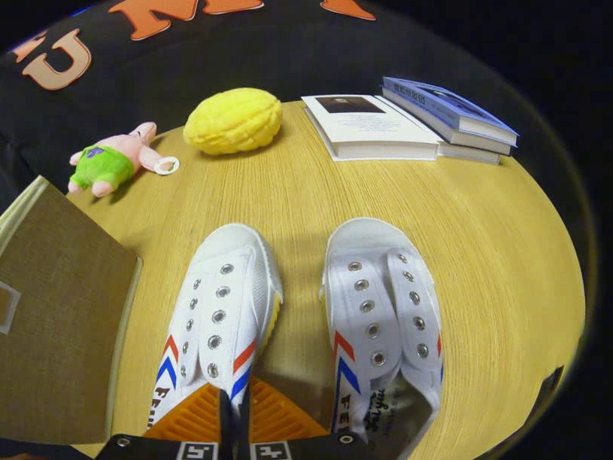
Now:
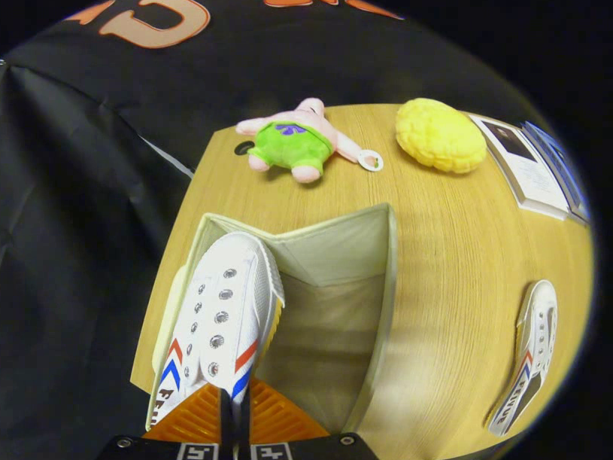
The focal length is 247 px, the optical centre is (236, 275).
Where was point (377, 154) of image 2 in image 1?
[176, 159]
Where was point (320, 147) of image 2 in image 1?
[114, 162]
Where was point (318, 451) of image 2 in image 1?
on the gripper
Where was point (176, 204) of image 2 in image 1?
hidden
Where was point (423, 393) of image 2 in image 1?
hidden
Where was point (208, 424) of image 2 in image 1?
on the gripper
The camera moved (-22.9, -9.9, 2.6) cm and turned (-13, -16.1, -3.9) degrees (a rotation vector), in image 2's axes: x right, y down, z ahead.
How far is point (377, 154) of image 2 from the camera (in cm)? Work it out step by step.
Same point in image 1: (176, 159)
Lens distortion: too large to triangulate
Depth by eye ≈ 32.6 cm
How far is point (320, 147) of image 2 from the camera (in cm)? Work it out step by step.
Same point in image 1: (114, 162)
Lens distortion: too large to triangulate
Depth by eye ≈ 31.3 cm
